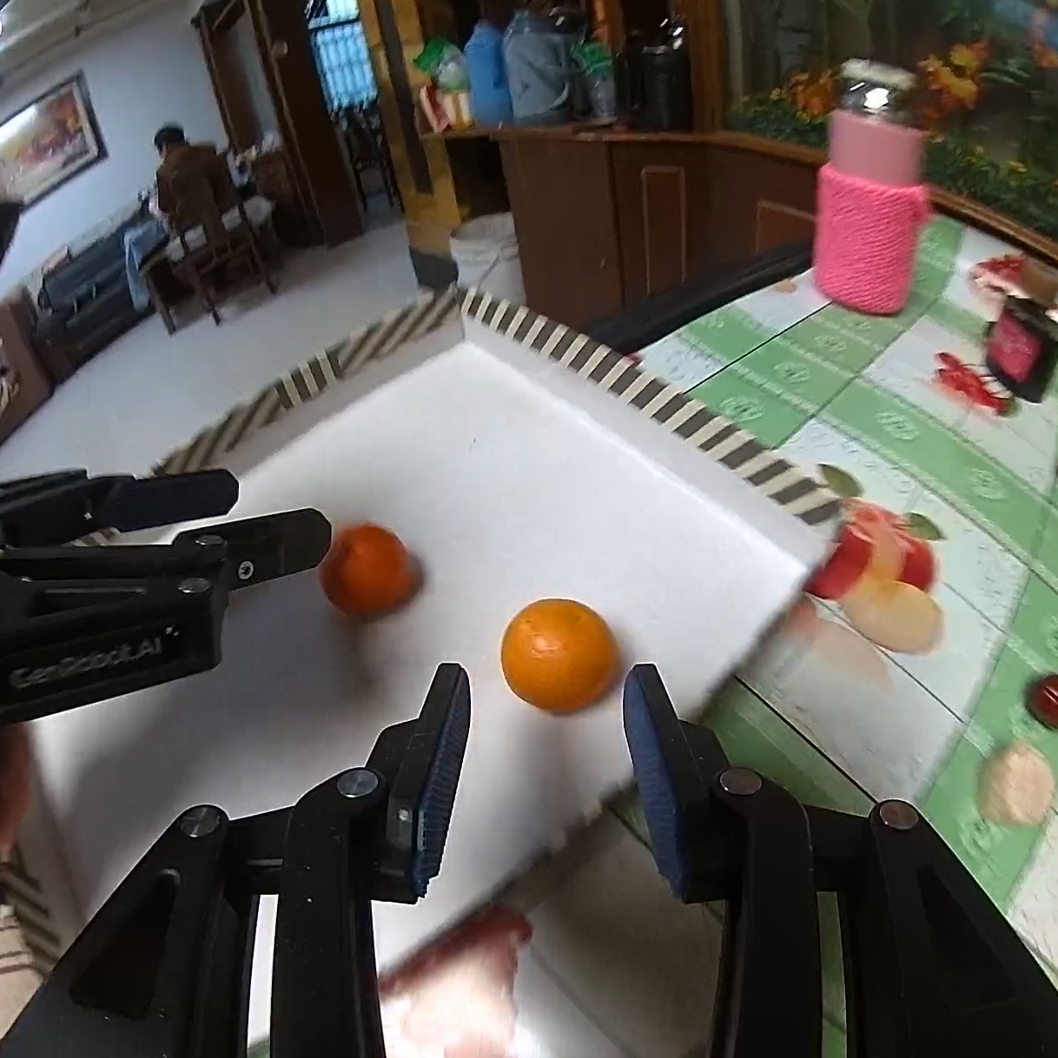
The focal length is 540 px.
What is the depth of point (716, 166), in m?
0.995
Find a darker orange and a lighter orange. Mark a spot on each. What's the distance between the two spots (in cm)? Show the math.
Darker orange: at (364, 568), depth ≈ 17.4 cm
Lighter orange: at (559, 654), depth ≈ 14.6 cm
Gap across the image ≈ 6.8 cm
Depth gap = 17.4 − 14.6 = 2.8 cm
Straight-line distance = √(gap across the image² + depth gap²) = √(6.8² + 2.8²) = 7.4 cm
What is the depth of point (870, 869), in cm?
5.6
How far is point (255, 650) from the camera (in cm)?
18.5
